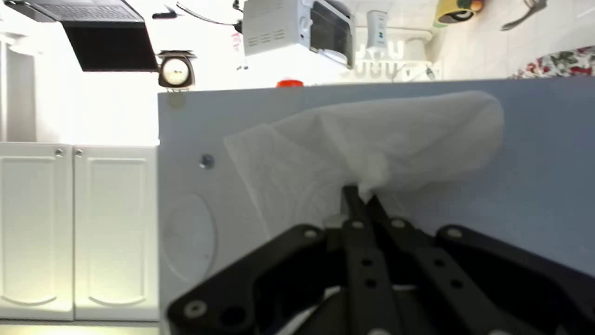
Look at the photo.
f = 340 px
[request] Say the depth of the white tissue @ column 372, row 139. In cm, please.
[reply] 16.6 cm
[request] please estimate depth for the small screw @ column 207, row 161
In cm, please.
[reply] 20.1 cm
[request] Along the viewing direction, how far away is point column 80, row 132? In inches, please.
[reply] 76.3 in
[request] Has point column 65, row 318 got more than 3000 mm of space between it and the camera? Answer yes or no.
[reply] no
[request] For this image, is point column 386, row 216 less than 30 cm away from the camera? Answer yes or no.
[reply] yes
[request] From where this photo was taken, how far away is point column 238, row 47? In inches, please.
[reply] 64.6 in
